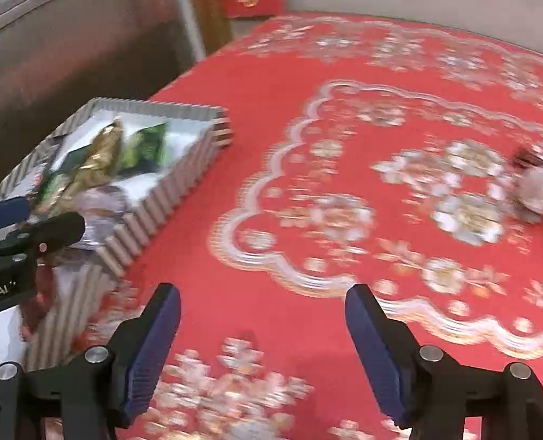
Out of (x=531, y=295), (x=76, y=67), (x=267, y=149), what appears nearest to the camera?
(x=531, y=295)

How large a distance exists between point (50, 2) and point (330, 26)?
51.4cm

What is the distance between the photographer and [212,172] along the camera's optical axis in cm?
29.9

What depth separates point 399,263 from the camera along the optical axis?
0.697 ft

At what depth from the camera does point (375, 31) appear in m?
0.493

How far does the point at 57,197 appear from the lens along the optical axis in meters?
0.269

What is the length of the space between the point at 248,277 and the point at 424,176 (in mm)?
170

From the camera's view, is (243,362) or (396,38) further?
(396,38)

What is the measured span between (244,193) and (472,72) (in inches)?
14.60

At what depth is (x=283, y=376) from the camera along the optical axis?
0.176 meters

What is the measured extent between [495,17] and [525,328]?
0.589 m

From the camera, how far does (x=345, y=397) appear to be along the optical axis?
0.532ft

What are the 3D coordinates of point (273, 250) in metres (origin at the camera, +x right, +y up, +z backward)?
(0.001, -0.022, -0.234)

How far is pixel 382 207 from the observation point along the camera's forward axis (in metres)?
0.244

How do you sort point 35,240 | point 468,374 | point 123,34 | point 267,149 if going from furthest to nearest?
1. point 123,34
2. point 267,149
3. point 35,240
4. point 468,374

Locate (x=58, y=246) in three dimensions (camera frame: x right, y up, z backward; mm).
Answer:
(-118, -16, -156)

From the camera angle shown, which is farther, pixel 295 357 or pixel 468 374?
pixel 295 357

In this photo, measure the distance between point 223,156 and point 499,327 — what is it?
276mm

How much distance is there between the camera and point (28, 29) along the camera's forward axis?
14.42 inches

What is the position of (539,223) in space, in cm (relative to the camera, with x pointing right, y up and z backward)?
(22.4, -0.6, -20.8)

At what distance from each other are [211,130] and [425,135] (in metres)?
0.207

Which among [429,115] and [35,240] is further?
[429,115]

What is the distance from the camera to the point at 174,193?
0.264 metres
